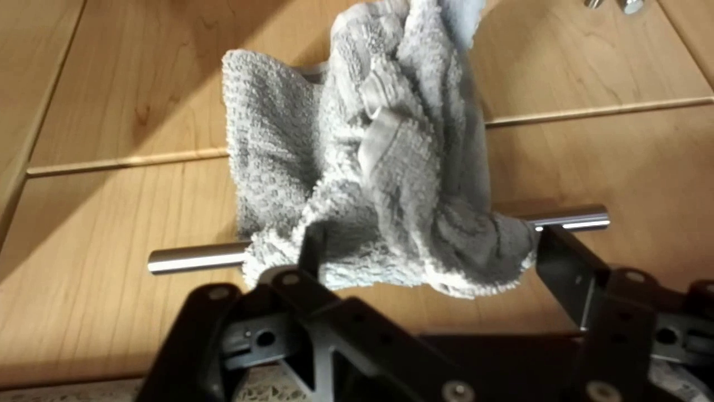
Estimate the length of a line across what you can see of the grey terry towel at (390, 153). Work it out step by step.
Real size: about 12.9 cm
Opposite edges: (232, 172), (484, 142)
Size in the image = sqrt((484 - 232)^2 + (172 - 142)^2) = 254 px
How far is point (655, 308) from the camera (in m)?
0.103
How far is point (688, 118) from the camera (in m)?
0.235
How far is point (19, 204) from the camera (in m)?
0.244
